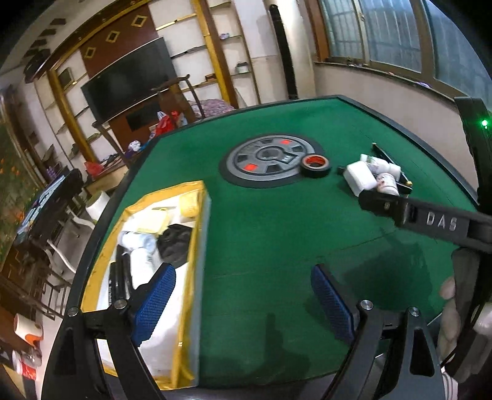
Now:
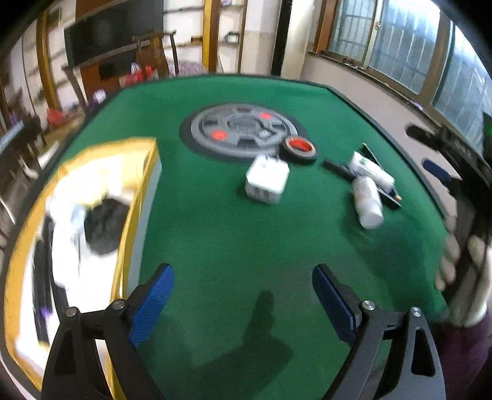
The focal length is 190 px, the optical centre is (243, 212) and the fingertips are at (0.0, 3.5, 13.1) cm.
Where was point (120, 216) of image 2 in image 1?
[185, 238]
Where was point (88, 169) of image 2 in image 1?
[151, 209]
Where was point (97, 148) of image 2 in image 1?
[155, 194]
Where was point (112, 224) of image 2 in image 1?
[179, 244]
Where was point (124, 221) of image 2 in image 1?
[189, 241]
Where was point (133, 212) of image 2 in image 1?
[196, 232]
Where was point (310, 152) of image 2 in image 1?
[325, 165]
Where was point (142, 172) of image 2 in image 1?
[197, 204]
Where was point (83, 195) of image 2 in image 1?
[150, 227]
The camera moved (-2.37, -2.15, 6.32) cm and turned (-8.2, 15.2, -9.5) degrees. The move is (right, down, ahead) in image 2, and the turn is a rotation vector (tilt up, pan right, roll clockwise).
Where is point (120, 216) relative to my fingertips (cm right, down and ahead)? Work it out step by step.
In image 1: (185, 238)
Lens distortion: large, but it mostly cancels out here
Without the rotation = (185, 238) rotated by (8.2, -15.2, 9.5) degrees = (122, 197)
Parallax in y = 197 − 216 = -19 px
Pixels from centre = 197 − 212 = -15 px
Depth = (focal length × move down − pixels from centre × move ahead) ÷ parallax = (190 × (-2.15) − (-15) × 6.32) ÷ (-19) = (-408.5 − (-94.8)) ÷ (-19) = -313.7 ÷ (-19) = 16.5 cm
Right of the camera ≈ -12.5 cm
Down from the camera ≈ 0.4 cm
Offset = (right, down, depth) − fingertips = (-12.5, 0.4, 16.5) − (0.0, 3.5, 13.1) = (-12.5, -3.1, 3.4) cm
Would the fingertips close on that exact spot? no
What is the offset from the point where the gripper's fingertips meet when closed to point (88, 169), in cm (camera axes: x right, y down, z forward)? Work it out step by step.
In image 1: (151, 209)
Lens distortion: too large to triangulate
Depth ≈ 19.3 cm
Right of the camera ≈ -21.4 cm
Down from the camera ≈ -5.9 cm
Offset = (right, down, depth) − fingertips = (-21.4, -5.9, 19.3) − (0.0, 3.5, 13.1) = (-21.4, -9.4, 6.2) cm
Would the fingertips close on that exact spot? no
